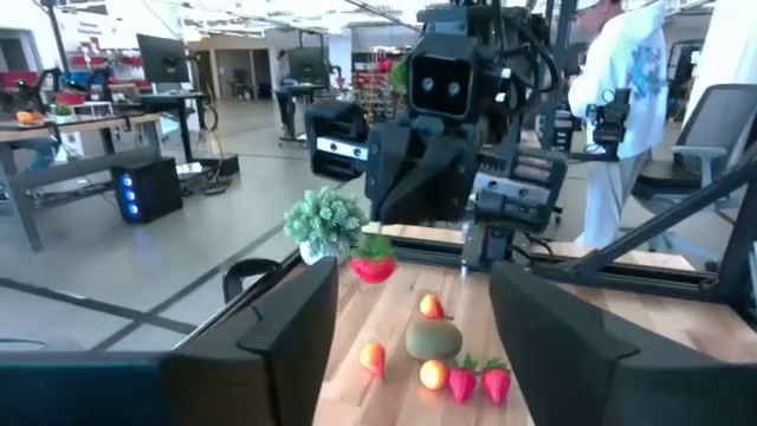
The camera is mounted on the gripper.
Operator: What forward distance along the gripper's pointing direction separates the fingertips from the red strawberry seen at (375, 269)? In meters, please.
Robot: 0.10
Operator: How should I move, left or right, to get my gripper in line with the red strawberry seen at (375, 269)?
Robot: left
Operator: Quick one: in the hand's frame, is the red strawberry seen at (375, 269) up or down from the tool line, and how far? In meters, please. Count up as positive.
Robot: -0.05
